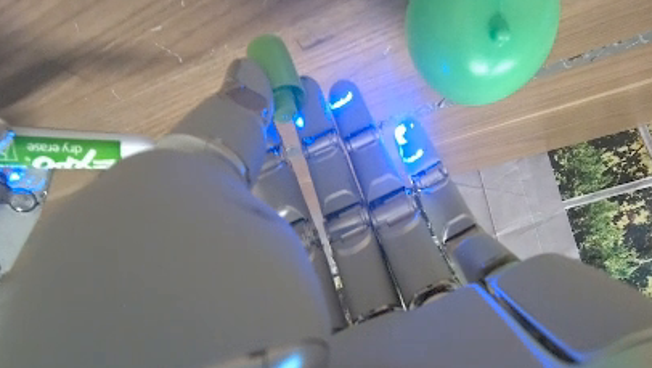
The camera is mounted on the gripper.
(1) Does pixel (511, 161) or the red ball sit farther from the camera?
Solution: No red ball in view, so I can't say.
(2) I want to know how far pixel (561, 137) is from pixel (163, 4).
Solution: approx 48.1 cm
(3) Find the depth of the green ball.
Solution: It's about 15.0 cm away.
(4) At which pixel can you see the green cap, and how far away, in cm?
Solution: (277, 69), 13.6 cm
